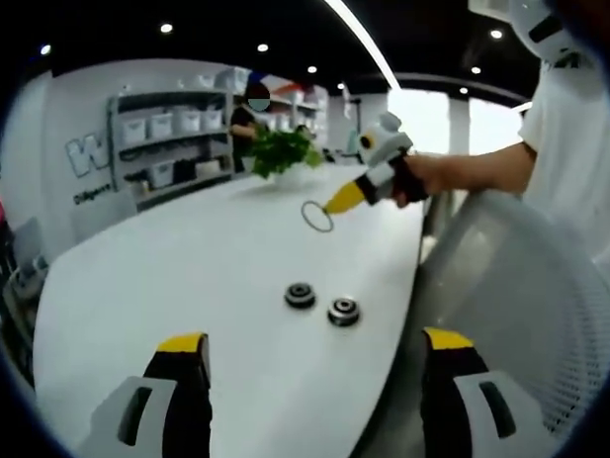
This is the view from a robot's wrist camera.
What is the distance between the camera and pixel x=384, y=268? It's roughly 35.6 cm from the lens.
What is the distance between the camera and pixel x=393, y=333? It's roughly 22.2 cm from the lens.
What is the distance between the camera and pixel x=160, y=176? It's roughly 184.9 cm from the lens.
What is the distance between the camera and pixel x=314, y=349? It's roughly 21.4 cm from the lens.
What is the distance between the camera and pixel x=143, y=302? It's roughly 27.6 cm from the lens.
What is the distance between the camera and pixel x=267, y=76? It's roughly 313.9 cm from the lens.
